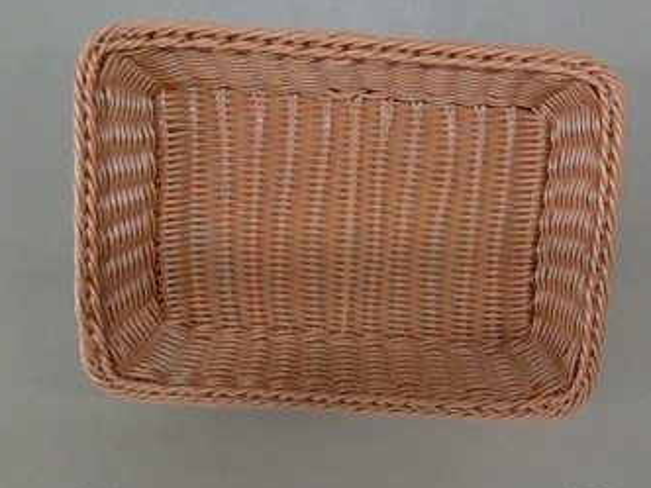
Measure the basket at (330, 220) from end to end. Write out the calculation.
Physical size ≈ 33.8 cm
Edge pixels: (78, 207), (612, 239)
Apparent size = √((612 - 78)² + (239 - 207)²) = 535 px
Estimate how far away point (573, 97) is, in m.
0.50
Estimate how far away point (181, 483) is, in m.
0.57
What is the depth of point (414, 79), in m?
0.50
